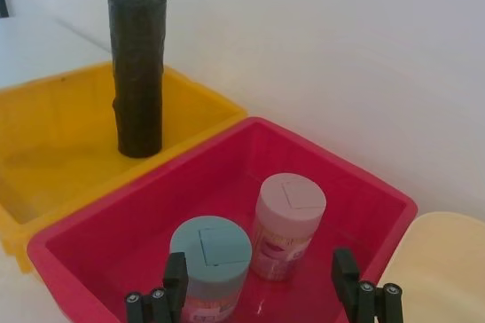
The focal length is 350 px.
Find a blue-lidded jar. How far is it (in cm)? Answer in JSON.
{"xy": [209, 265], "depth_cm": 19.5}
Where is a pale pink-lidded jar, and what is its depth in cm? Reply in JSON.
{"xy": [290, 222], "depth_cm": 23.7}
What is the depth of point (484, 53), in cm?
26.5
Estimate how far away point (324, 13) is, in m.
0.323
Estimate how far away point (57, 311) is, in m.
0.245
